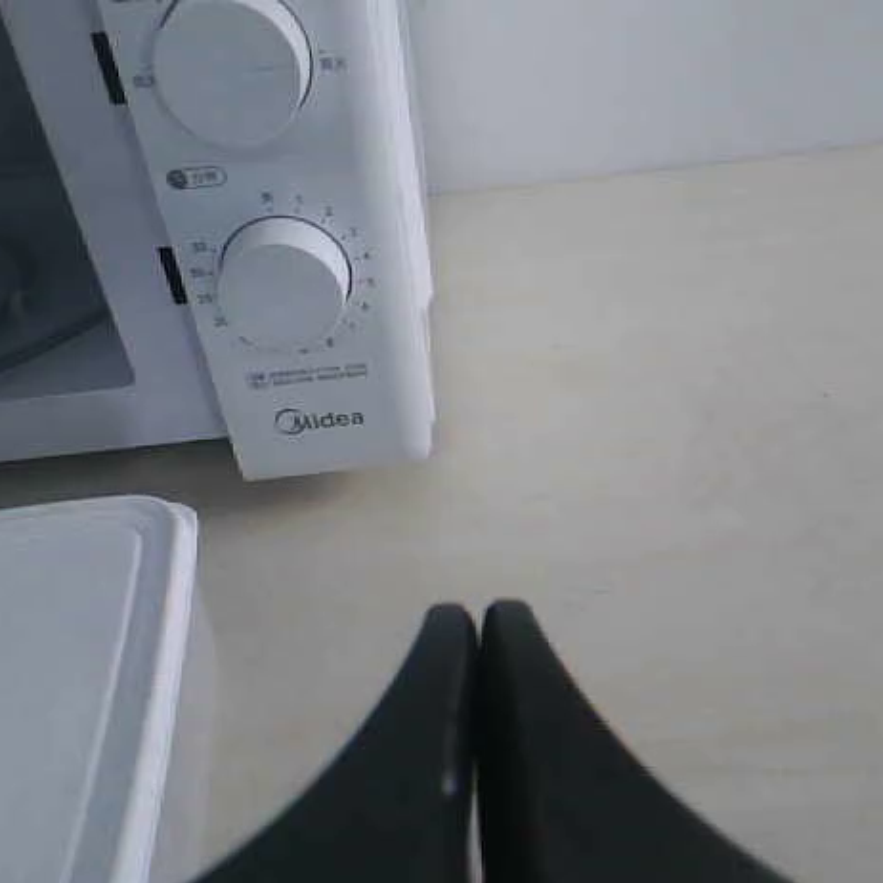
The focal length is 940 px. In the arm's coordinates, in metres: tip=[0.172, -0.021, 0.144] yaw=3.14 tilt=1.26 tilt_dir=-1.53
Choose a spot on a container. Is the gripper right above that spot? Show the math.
Container: pixel (8, 706)
Where the gripper would land: below the picture
Error right in the picture ≈ -0.141 m
Error up in the picture ≈ 0.083 m
Picture right, in the arm's axes = (cos(yaw), sin(yaw)) = (cos(3.14), sin(3.14)) = (-1.000, 0.002)
Picture up, in the arm's axes = (-sin(yaw), cos(yaw)) = (-0.002, -1.000)
Move = error right × picture right + error up × picture up = -0.141 × (-1.000, 0.002) + 0.083 × (-0.002, -1.000) = (0.141, -0.083) m
New position = tip + move = (0.172, -0.021) + (0.141, -0.083) = (0.313, -0.104) m
Length of the move = √(0.141² + (-0.083)²) = 0.164 m
Lined up (within 0.02 m)? 0.164 ≥ 0.02, so no
